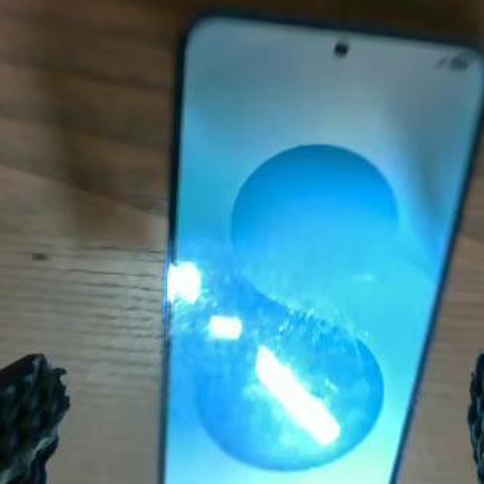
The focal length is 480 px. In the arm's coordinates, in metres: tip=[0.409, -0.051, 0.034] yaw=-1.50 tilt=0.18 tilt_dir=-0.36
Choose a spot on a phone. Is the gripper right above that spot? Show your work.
Phone: at (330, 112)
Where the gripper would land: (257, 309)
Offset right in the picture: about 0.017 m
Offset up in the picture: about 0.052 m
Picture right, in the arm's axes = (cos(yaw), sin(yaw)) = (cos(-1.50), sin(-1.50)) = (0.071, -0.997)
Picture up, in the arm's axes = (-sin(yaw), cos(yaw)) = (0.997, 0.071)
Move = offset right * picture right + offset up * picture up = 0.017 * (0.071, -0.997) + 0.052 * (0.997, 0.071) = (0.053, -0.013) m
Goal = tip + move = (0.409, -0.051) + (0.053, -0.013) = (0.462, -0.064) m
Distance to move = sqrt(0.053^2 + (-0.013)^2) = 0.055 m
Lined up (within 0.02 m)? 0.055 >= 0.02, so no
